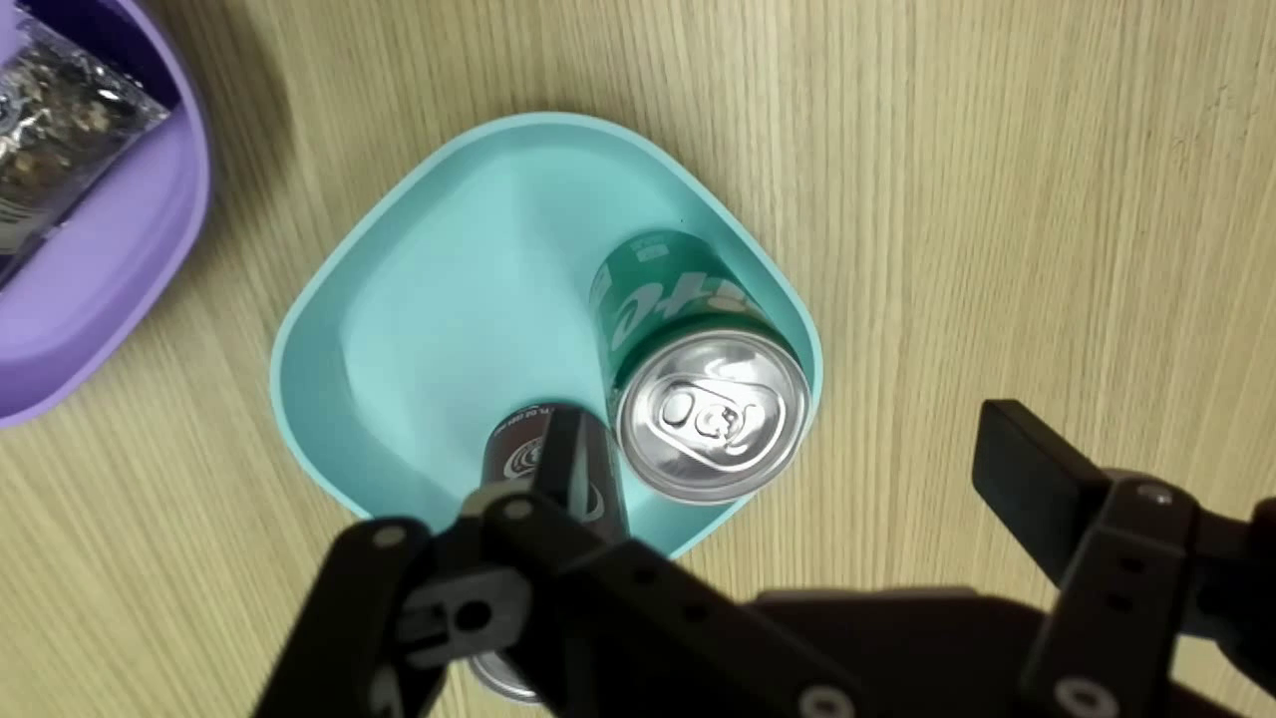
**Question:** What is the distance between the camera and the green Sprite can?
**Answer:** 0.192 metres.

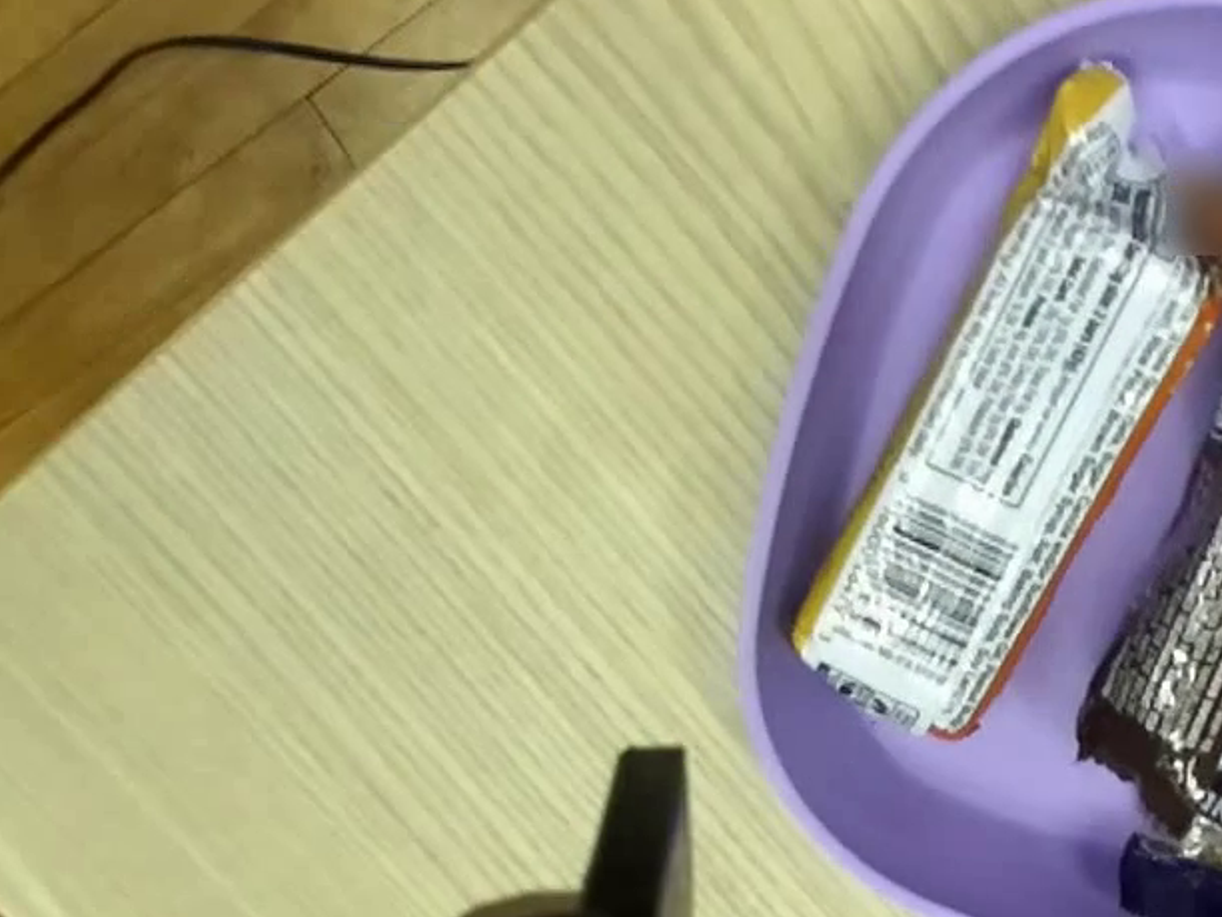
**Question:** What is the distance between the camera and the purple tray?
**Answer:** 0.318 metres.

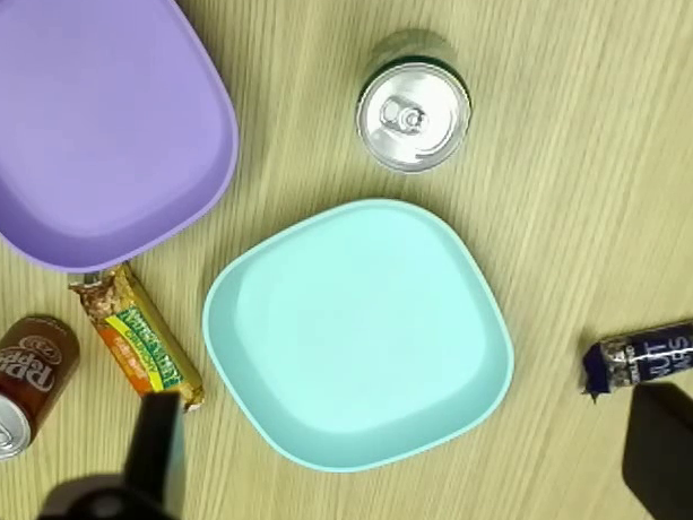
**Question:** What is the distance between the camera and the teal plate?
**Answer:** 0.573 metres.

